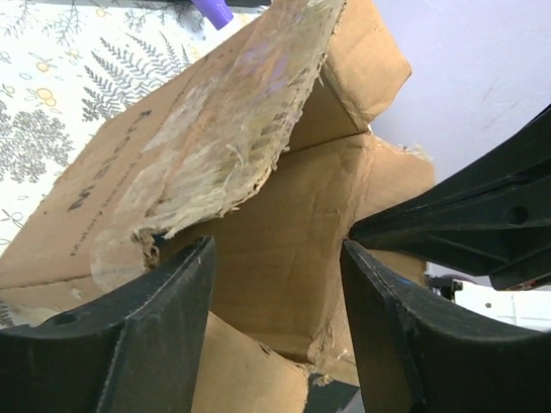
From the lens, the spot at (328, 301) is about 19.6 centimetres away.
The distance separating the spot at (144, 251) and the spot at (433, 62) is roughly 68.8 centimetres.
Looking at the spot at (144, 251) and the spot at (258, 273), the camera sits closer to the spot at (144, 251).
The distance separating the spot at (328, 301) and the spot at (302, 311) is roughly 1.5 centimetres.
